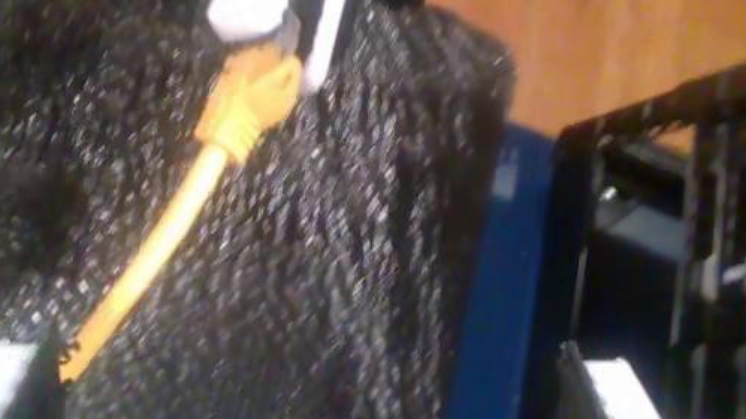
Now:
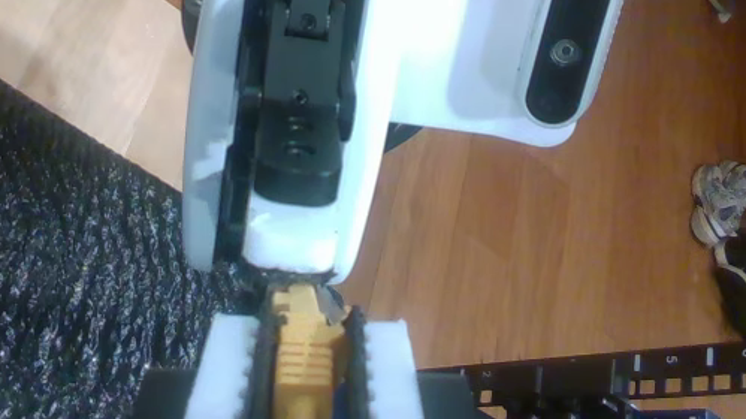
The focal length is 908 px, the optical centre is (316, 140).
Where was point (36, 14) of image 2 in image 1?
out of view
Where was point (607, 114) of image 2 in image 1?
out of view
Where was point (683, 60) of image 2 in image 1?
out of view
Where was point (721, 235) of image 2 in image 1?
out of view
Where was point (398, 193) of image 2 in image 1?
out of view
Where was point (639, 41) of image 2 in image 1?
out of view
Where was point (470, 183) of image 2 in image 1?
out of view
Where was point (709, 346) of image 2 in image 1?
out of view
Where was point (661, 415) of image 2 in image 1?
out of view
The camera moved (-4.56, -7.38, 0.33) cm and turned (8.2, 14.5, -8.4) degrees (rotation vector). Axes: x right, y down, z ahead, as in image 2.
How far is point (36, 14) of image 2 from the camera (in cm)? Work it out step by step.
Match in image 1: out of view, so can't triangulate
Depth by eye ≈ 63.0 cm
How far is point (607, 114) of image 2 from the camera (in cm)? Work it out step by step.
Match in image 1: out of view, so can't triangulate
Depth by eye ≈ 258.7 cm
